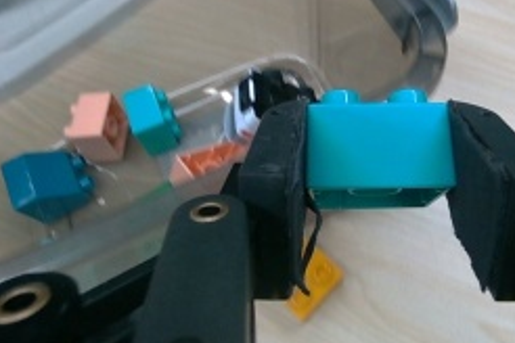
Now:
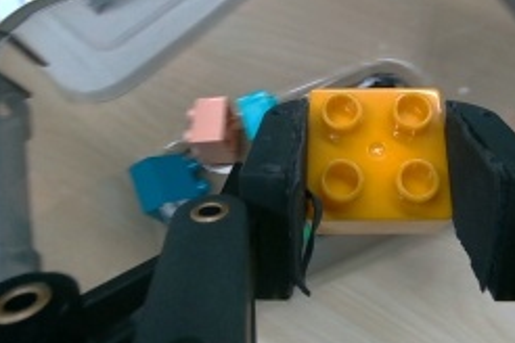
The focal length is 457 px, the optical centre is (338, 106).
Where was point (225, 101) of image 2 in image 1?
[109, 96]
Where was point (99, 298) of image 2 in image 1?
on the gripper
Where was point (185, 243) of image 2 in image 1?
on the gripper
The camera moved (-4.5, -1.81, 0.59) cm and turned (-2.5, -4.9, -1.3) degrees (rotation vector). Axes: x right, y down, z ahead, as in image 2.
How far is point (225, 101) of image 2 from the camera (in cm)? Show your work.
Same point in image 1: (109, 96)
Lens distortion: small
Corrected for the turn = (109, 96) rotated by (2.5, 4.9, 1.3) degrees = (156, 72)
Parallax in x = 156 - 225 = -69 px
Pixels from centre = 156 - 338 = -182 px
Depth = (focal length * move right - pixels from centre * move ahead) / parallax = (457 * (-4.5) - (-182) * 0.59) / (-69) = (-2056.5 - (-107.38)) / (-69) = -1949.12 / (-69) = 28.2 cm
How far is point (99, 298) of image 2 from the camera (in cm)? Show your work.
Same point in image 1: it moves with the camera, so can't triangulate
Depth ≈ 6.2 cm
